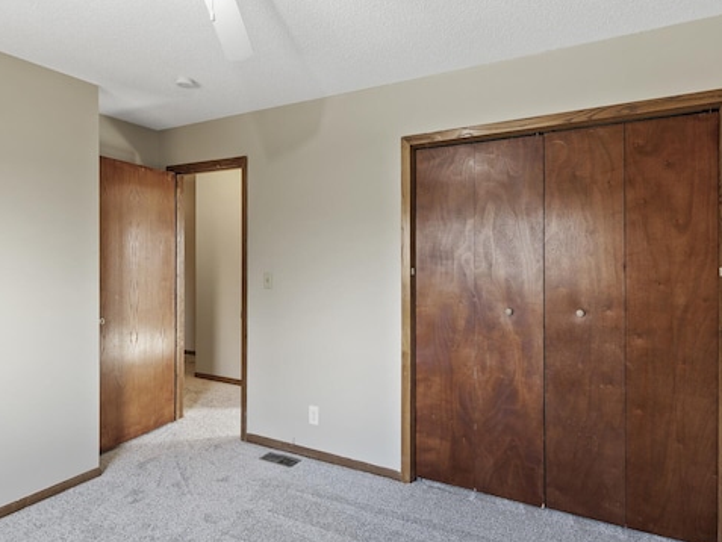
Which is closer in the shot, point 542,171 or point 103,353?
point 542,171

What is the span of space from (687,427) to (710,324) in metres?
0.49

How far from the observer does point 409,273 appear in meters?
2.79

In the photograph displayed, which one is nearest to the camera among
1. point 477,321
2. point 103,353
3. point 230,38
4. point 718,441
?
point 230,38

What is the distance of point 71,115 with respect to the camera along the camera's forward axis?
9.35ft

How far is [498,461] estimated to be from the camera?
8.51 ft

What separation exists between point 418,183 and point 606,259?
1111 millimetres

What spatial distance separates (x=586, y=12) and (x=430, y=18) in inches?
26.2

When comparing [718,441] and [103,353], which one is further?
[103,353]

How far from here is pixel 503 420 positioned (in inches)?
102

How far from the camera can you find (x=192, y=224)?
6.06m

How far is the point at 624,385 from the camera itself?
7.51ft

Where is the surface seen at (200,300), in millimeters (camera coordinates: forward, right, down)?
(5462, -1800, 335)

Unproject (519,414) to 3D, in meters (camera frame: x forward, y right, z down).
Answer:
(2.54, 0.86, 0.77)

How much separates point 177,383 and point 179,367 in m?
0.14

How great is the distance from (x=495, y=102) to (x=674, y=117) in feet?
2.78

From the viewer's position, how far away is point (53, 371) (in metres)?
2.75

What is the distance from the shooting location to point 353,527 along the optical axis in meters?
2.32

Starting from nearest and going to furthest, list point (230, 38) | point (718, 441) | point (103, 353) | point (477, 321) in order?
point (230, 38) < point (718, 441) < point (477, 321) < point (103, 353)

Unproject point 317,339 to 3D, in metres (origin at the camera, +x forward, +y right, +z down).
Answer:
(3.15, -0.28, 0.45)

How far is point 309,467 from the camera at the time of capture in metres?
3.03

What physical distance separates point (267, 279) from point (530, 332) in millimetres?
1797

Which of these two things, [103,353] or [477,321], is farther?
[103,353]
